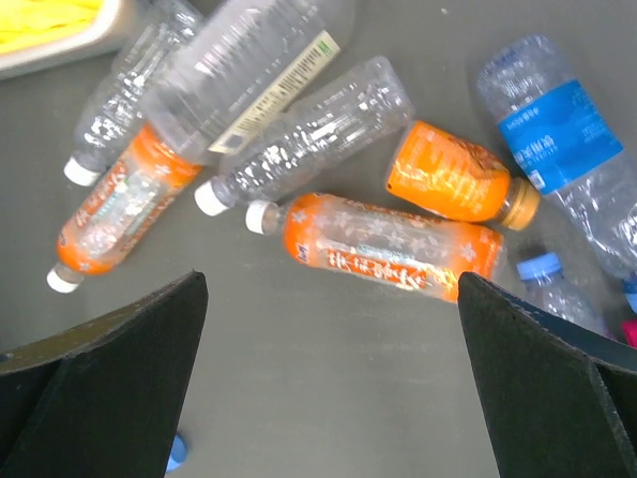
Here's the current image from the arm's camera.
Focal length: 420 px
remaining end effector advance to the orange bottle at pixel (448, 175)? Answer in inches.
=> 5.9
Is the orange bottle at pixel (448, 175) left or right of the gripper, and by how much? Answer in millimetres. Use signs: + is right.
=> 83
